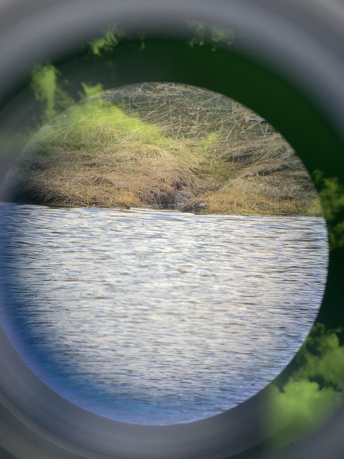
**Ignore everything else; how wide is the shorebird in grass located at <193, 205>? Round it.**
13 cm

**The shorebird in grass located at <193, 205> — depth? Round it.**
446 cm

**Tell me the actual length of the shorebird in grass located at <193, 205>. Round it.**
27 cm

